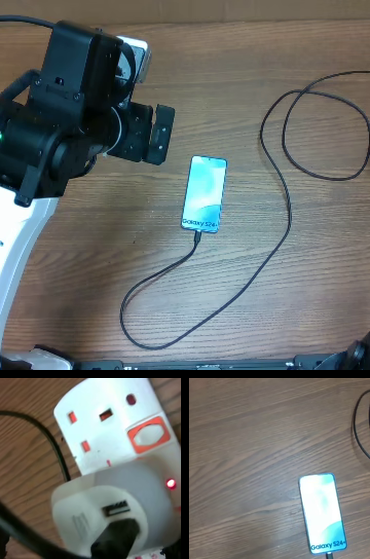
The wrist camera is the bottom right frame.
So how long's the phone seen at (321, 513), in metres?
Probably 0.157 metres.
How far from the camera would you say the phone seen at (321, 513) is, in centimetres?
43.4 centimetres.
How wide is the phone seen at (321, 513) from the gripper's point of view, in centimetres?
It measures about 7.5 centimetres.
